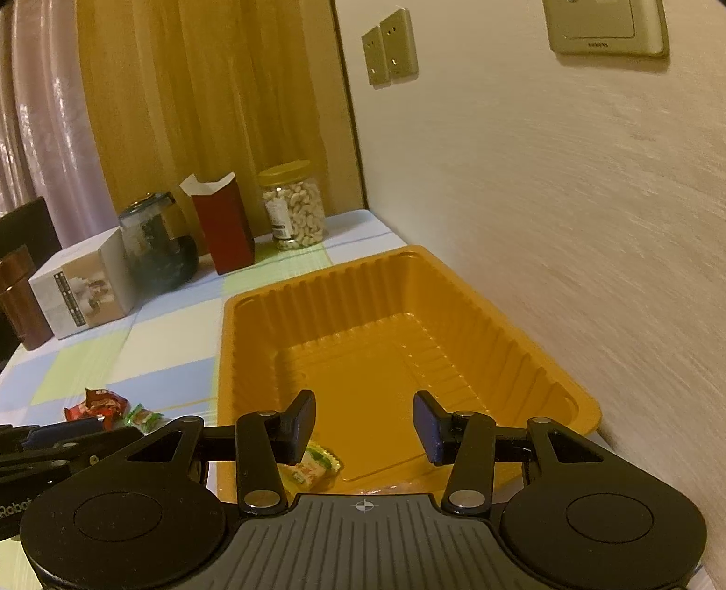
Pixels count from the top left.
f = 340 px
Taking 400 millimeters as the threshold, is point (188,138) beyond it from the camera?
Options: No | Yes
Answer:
Yes
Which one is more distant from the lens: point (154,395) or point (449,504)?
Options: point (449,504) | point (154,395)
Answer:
point (154,395)
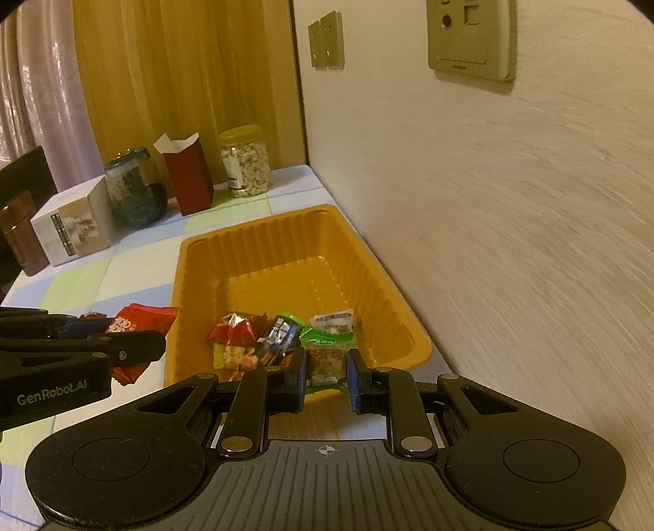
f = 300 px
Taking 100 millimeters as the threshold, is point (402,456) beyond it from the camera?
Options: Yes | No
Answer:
No
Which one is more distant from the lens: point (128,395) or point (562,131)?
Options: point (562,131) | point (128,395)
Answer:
point (128,395)
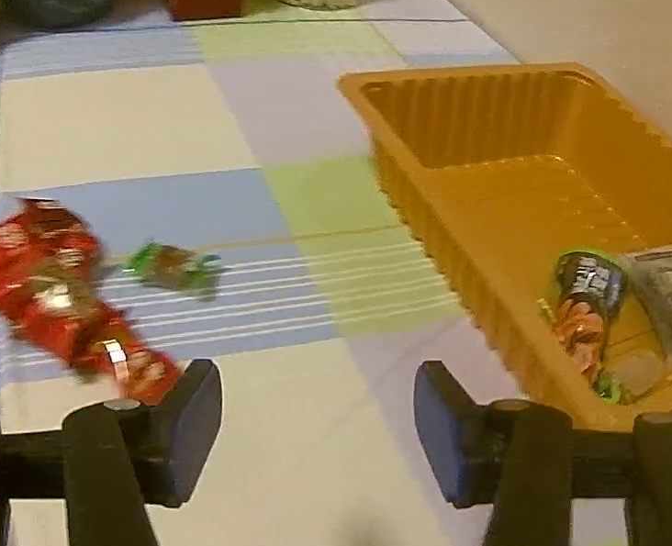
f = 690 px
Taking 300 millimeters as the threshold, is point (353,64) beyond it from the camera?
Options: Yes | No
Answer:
Yes
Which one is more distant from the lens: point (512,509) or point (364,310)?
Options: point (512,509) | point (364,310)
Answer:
point (364,310)
